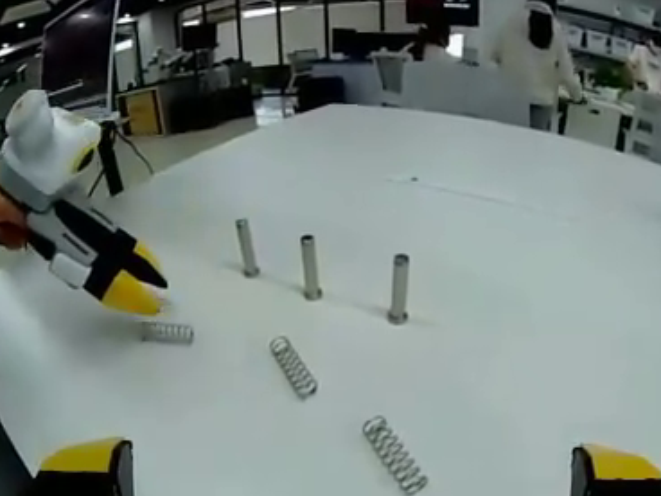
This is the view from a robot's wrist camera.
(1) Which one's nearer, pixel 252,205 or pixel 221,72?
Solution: pixel 252,205
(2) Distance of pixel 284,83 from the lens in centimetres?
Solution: 539
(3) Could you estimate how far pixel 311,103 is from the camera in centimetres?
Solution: 448
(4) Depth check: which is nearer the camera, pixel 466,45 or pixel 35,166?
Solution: pixel 35,166
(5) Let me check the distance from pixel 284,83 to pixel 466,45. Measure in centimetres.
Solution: 320
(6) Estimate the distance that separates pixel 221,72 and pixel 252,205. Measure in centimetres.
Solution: 542
